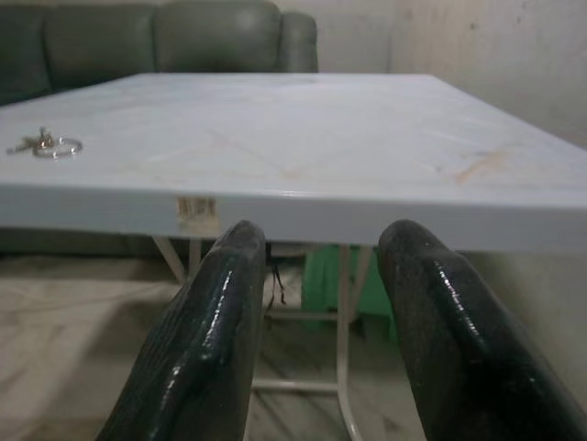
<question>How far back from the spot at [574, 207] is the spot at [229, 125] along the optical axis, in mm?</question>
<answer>191 mm</answer>
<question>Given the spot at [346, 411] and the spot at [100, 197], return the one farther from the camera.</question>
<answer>the spot at [346, 411]</answer>
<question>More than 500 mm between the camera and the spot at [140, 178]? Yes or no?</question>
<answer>no</answer>
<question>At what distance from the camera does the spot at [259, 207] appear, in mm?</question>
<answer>289 mm</answer>
